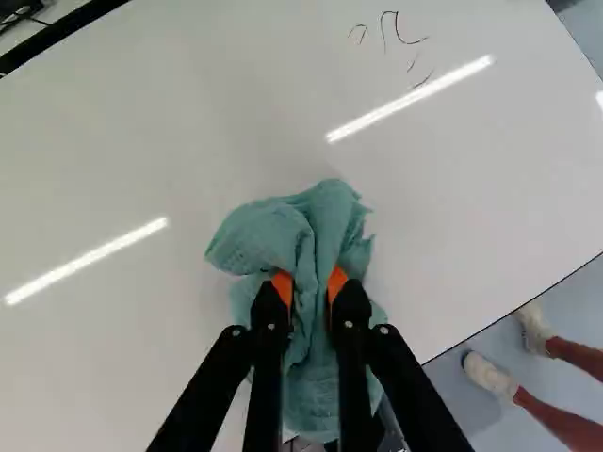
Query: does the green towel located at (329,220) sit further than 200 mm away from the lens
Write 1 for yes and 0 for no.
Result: 0
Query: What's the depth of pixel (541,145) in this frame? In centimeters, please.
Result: Maybe 27.6 cm.
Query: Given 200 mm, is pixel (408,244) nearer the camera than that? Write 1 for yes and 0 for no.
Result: 0
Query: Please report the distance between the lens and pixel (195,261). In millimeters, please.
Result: Its depth is about 268 mm.
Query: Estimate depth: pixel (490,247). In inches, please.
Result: That's 10.5 in.
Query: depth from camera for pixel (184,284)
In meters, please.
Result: Estimated at 0.266 m.
